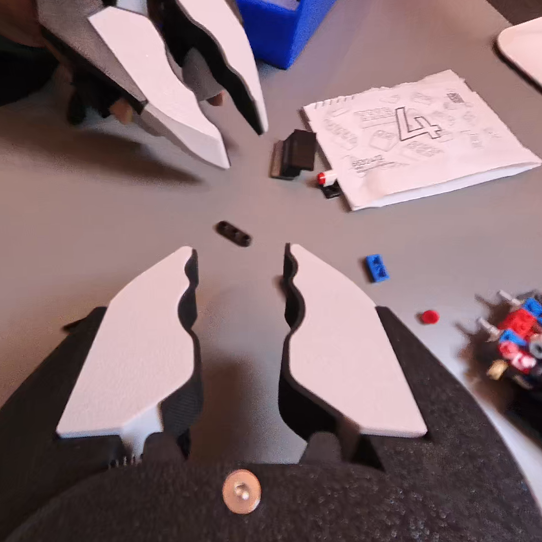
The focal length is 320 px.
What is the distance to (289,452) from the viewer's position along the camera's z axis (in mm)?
151

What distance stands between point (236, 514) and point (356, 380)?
3.8cm

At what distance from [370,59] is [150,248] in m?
0.244

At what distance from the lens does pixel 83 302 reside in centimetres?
16.6

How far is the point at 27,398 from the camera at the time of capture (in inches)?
2.46

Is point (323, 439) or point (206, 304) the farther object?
point (206, 304)

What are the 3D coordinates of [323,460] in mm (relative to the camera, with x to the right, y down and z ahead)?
(9, 34, 58)

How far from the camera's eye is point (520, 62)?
0.934ft

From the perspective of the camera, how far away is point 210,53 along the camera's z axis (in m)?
0.175

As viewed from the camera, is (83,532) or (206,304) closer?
(83,532)

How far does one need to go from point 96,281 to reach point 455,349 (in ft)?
0.662

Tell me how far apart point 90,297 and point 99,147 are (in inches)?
4.37

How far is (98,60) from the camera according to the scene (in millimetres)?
136

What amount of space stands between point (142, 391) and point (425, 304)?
0.169 meters

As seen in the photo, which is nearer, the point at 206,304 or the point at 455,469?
the point at 455,469

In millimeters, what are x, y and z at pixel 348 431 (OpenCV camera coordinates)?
(15, 32, 65)

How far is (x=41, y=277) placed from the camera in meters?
0.169

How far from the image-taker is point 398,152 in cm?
22.8

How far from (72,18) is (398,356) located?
0.182 metres

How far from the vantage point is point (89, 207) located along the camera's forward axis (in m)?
0.191

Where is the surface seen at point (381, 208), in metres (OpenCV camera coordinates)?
(0.070, -0.040, 0.215)
